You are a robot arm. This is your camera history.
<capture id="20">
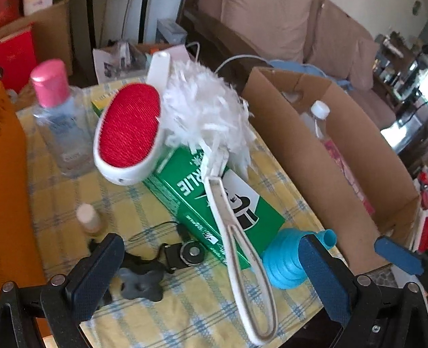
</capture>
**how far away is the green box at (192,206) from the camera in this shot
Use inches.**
6.7 in.

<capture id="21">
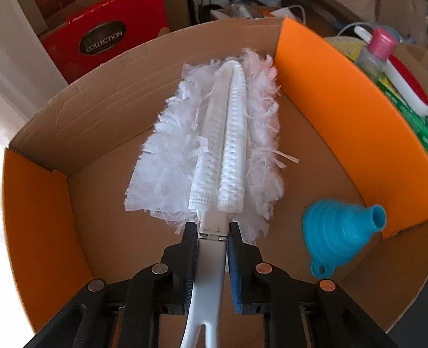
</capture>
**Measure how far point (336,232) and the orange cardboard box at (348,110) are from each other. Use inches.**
4.3 in.

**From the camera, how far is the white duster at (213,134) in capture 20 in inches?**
6.9 in.

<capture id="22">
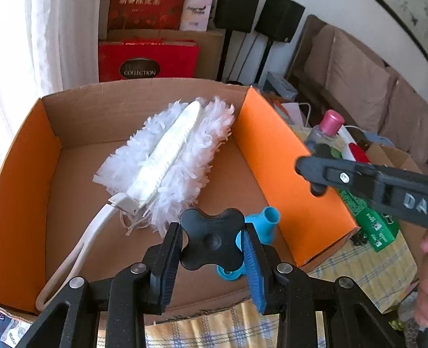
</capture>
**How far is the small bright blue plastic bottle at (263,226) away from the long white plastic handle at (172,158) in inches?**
4.6 in.

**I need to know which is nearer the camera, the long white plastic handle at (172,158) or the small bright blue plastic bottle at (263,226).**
The small bright blue plastic bottle.

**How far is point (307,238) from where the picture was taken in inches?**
7.6 in.

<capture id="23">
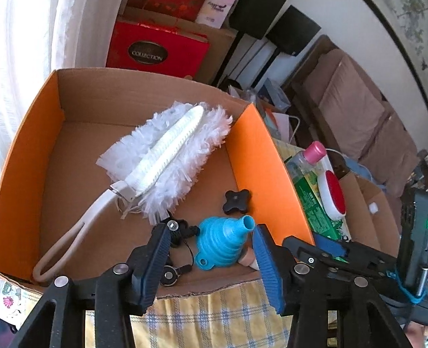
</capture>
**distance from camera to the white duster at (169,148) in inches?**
9.7 in.

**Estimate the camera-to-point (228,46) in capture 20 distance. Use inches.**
20.9 in.

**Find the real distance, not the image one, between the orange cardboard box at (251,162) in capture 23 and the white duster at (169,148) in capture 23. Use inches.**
4.9 in.

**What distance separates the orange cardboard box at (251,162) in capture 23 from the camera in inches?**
12.0 in.

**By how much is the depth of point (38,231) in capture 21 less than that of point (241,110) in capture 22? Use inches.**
7.2 in.

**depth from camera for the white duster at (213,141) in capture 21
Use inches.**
5.6 in.

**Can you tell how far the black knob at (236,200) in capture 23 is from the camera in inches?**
11.2 in.

